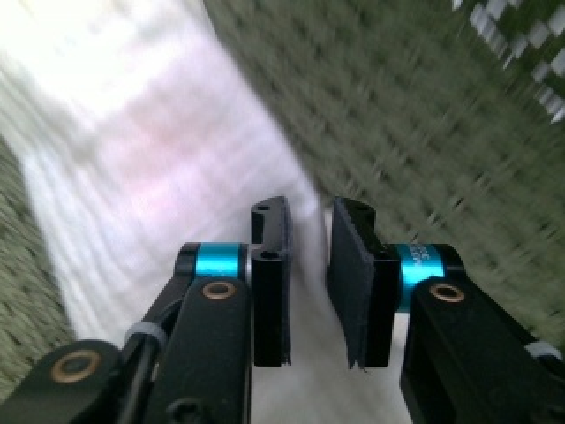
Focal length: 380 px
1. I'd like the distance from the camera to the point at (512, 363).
5.5 centimeters
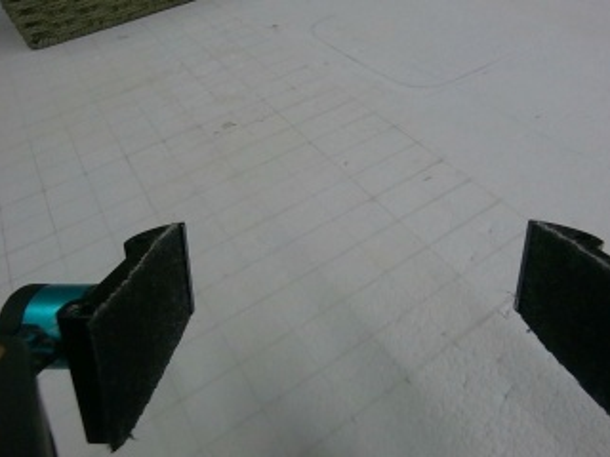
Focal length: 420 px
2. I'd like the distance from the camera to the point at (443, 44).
30.9 centimeters
